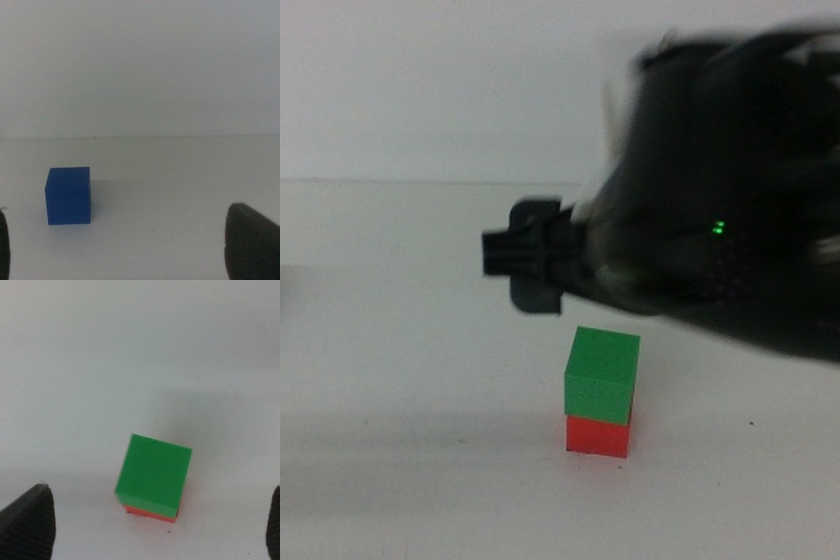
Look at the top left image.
Operator: The blue cube located at [69, 195] sideways from the fingers: how far in millimetres?
Robot: 44 to the left
Operator: Along the line the hand is pointing, how far ahead of the fingertips does the blue cube located at [69, 195] lie in millimetres?
Robot: 258
